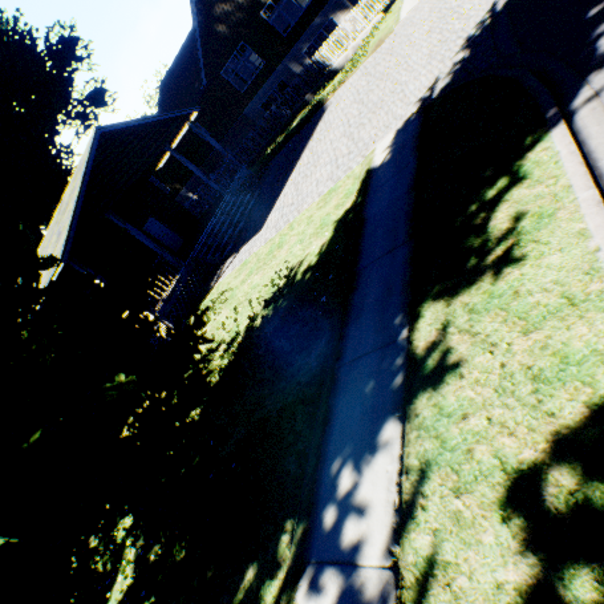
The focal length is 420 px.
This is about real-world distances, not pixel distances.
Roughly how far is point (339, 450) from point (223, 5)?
97.1 feet

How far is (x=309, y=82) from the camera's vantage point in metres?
25.7

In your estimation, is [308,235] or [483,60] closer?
[483,60]

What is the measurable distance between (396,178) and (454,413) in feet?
16.5

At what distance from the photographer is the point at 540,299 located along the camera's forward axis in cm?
389

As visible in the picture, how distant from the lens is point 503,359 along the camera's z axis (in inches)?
151

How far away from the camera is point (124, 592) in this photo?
681 centimetres

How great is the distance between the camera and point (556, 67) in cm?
597

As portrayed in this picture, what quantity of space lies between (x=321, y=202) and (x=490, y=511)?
8.61 meters

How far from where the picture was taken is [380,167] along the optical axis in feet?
28.5

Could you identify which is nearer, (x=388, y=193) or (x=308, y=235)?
(x=388, y=193)

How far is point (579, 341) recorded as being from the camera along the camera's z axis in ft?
11.2

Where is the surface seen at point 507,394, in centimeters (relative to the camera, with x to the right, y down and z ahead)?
(162, 72, 363)

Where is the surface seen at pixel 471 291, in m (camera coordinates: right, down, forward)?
(1.74, -0.14, 4.60)

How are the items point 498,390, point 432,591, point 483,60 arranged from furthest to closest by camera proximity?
point 483,60
point 498,390
point 432,591

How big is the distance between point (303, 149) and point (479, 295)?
45.7ft

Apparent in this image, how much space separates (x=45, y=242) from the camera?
62.7ft

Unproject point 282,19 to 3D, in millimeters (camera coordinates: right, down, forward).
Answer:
(-1941, -27127, 38363)

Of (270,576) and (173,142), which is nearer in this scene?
(270,576)

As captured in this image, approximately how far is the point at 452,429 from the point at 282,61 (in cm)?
2926

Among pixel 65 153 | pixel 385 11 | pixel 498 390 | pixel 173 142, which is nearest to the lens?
pixel 498 390

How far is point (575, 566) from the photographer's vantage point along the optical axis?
8.88 ft

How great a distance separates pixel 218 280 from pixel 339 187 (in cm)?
628
